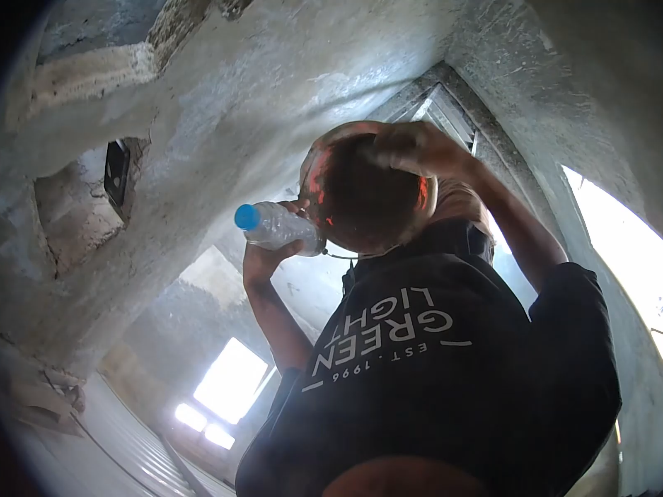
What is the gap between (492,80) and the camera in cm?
106.0

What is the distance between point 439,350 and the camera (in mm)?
211

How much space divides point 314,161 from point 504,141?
2.15 metres

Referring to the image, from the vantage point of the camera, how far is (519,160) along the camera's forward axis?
1818mm

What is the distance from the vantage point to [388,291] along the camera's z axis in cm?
30.8

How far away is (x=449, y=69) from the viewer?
1638mm

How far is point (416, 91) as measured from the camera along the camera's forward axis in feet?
6.10

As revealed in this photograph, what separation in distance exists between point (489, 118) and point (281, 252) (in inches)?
90.91

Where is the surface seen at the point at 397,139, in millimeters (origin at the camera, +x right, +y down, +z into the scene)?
(88, -150, 318)

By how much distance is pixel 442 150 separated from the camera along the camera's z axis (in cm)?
28.1

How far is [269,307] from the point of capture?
41.6 cm

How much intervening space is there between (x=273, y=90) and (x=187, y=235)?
74.1cm

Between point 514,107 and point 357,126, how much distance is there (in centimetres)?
138.3

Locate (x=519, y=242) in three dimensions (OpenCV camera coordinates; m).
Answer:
(0.260, -0.009, 0.286)

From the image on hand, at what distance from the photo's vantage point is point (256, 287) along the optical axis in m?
0.40

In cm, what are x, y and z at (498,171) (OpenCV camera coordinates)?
(160.2, -75.9, 202.1)
